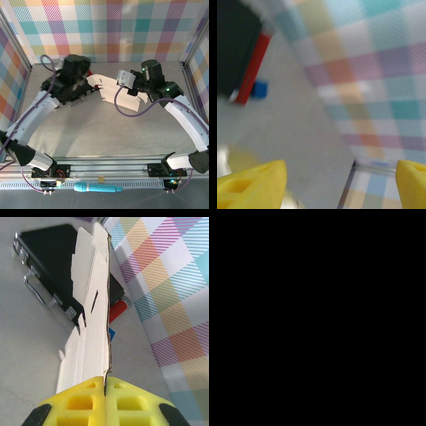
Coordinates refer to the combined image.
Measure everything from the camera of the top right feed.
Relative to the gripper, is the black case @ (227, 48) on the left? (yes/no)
Yes
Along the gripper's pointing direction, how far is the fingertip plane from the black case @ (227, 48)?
26.7 cm
